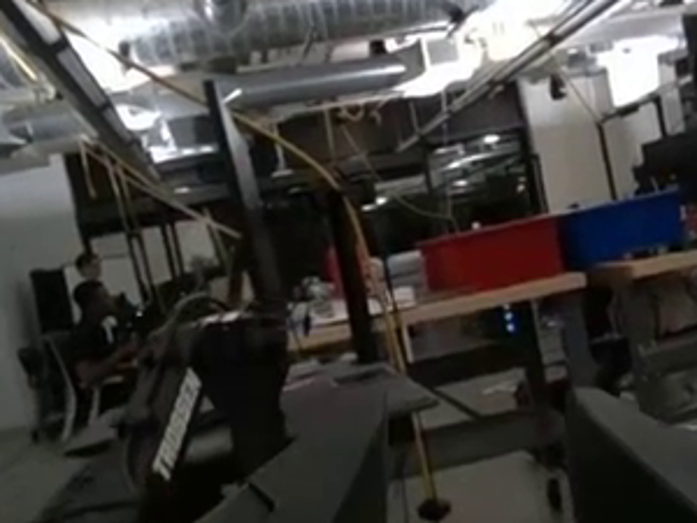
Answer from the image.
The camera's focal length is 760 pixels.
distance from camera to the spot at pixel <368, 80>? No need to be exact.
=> about 5.3 metres
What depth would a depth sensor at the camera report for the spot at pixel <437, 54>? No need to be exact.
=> about 5.5 metres
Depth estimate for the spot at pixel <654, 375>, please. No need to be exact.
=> about 2.5 metres
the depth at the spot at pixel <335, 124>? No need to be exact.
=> about 5.8 metres
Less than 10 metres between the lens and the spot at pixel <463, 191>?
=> yes
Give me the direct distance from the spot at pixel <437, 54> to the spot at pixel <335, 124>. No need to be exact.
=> about 0.9 metres
